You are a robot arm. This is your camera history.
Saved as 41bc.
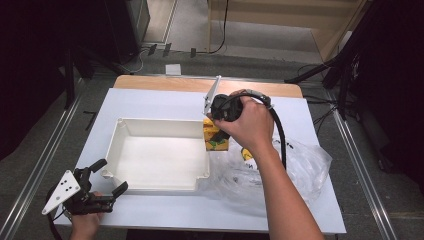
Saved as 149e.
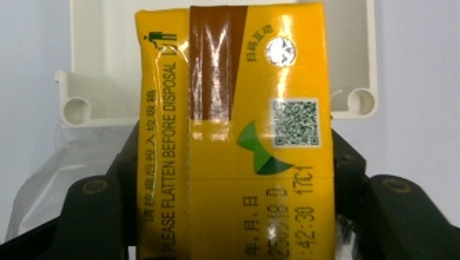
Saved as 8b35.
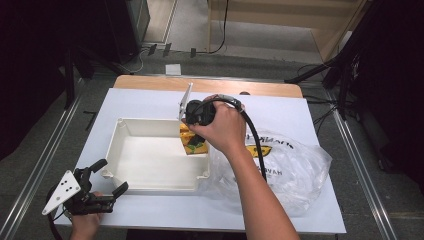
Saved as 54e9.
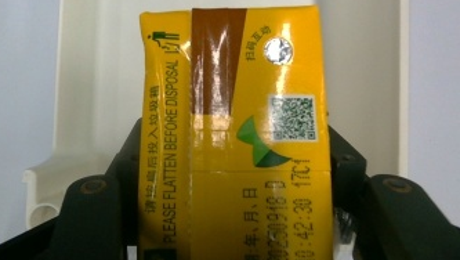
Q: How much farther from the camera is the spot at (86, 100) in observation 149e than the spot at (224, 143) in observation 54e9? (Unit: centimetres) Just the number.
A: 10.3
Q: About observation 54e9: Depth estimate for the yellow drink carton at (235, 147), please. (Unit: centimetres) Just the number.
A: 7.2
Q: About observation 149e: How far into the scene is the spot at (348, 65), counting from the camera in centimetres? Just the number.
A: 20.3
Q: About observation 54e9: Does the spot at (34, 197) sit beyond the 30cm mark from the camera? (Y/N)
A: N
